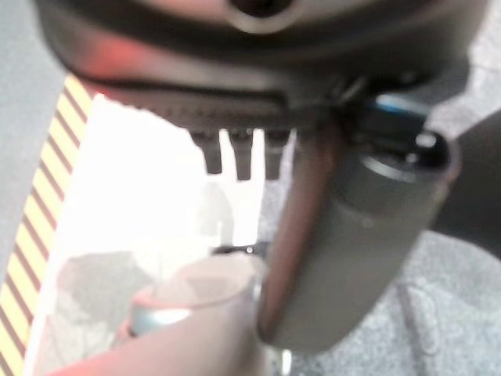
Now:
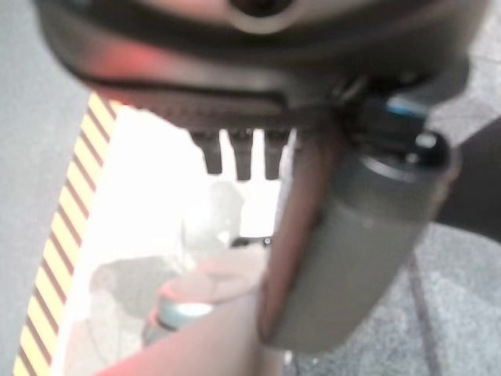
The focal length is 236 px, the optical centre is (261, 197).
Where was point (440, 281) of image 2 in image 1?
[426, 286]
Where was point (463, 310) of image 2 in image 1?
[450, 316]
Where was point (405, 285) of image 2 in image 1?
[392, 291]
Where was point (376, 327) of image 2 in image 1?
[363, 337]
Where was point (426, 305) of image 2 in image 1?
[413, 311]
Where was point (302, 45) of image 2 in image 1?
on the gripper
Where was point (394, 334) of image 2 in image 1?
[381, 343]
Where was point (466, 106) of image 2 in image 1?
[447, 110]
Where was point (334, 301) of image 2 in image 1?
on the gripper
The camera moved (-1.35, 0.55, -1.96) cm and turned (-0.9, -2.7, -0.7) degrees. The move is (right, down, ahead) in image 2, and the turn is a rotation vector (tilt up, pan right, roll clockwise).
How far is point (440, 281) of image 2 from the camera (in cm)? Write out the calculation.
In image 1: (426, 286)
Lens distortion: small
Corrected for the turn = (426, 286) rotated by (0.9, 2.7, 0.7) degrees = (441, 287)
Parallax in y = 287 - 281 = 6 px, too small to triangulate
Estimated depth ≈ 47.6 cm
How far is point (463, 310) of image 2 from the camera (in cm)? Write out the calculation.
In image 1: (450, 316)
Lens distortion: small
Corrected for the turn = (450, 316) rotated by (0.9, 2.7, 0.7) degrees = (466, 318)
Parallax in y = 318 - 310 = 8 px, too small to triangulate
Estimated depth ≈ 46.8 cm
